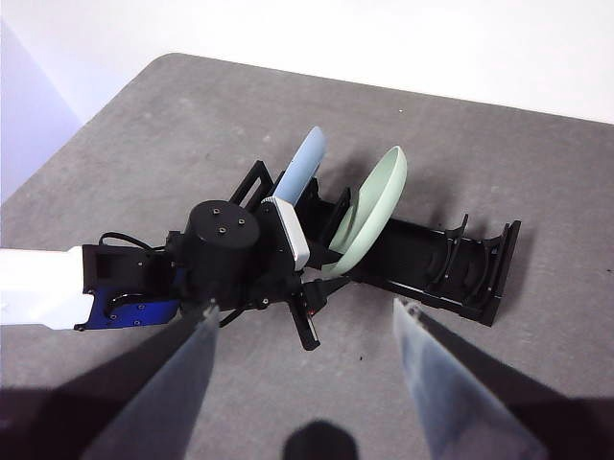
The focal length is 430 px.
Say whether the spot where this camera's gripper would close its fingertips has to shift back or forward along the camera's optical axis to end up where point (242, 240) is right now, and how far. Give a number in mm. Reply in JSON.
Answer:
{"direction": "forward", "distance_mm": 246}

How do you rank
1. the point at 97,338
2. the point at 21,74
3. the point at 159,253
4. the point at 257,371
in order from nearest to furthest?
the point at 159,253
the point at 257,371
the point at 97,338
the point at 21,74

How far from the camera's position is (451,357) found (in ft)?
0.32

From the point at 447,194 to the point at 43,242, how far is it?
0.70 m

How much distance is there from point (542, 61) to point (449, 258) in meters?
0.37

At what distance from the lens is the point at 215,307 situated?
5.02 inches

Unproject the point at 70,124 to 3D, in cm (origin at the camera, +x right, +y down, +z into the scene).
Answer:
(-82.3, -35.3, 146.5)

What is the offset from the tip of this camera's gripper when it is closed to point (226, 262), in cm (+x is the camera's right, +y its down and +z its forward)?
(-7.6, -0.1, 24.6)

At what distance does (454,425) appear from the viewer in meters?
0.10

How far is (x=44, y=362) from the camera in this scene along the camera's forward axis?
2.086 feet

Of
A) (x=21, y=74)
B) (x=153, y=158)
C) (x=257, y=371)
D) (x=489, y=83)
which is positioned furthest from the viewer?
(x=21, y=74)

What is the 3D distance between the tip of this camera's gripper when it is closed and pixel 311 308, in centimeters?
30.5

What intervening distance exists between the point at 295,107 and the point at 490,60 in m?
0.37

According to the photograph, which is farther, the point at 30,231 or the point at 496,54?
the point at 30,231

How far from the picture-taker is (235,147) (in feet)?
2.77

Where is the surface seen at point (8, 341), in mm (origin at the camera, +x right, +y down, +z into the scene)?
(-472, 174, 666)

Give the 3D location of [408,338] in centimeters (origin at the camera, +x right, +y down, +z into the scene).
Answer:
(2.7, 3.2, 12.5)

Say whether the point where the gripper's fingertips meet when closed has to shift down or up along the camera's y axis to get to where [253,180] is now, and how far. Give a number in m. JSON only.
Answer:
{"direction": "up", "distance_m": 0.107}

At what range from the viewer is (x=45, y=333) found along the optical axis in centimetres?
66.3

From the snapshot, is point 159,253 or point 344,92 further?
point 344,92

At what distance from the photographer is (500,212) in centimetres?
65.9

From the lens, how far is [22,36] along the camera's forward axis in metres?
1.28

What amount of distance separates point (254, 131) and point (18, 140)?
0.94 metres

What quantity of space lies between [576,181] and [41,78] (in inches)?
57.40

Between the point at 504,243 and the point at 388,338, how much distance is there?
192mm

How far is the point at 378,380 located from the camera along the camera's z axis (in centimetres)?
54.5

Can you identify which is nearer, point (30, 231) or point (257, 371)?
point (257, 371)
